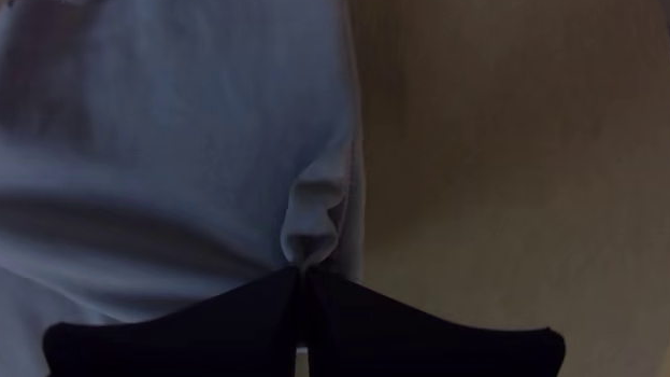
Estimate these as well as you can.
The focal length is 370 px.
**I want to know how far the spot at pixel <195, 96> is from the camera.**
~12.0 cm

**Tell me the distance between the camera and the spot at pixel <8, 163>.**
~10.2 cm

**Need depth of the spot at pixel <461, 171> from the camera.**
~15.2 cm

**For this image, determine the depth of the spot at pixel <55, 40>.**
~10.7 cm

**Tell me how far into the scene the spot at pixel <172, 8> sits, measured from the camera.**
~11.5 cm

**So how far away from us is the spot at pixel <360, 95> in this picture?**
~14.4 cm

